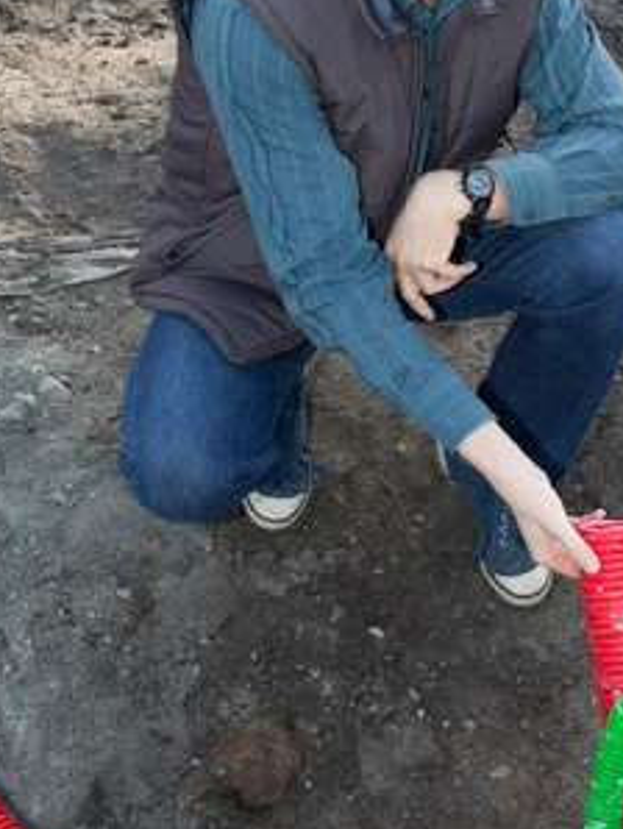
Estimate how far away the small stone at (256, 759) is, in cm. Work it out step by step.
Endpoints: (256, 718), (256, 812)
True size ≈ 15.6 cm
Apparent size = 812 − 718 = 94 px
Focal length ≈ 1520 px
Depth = focal length × true size ÷ apparent size = 1520 × 15.6 ÷ 94 = 252.3 cm
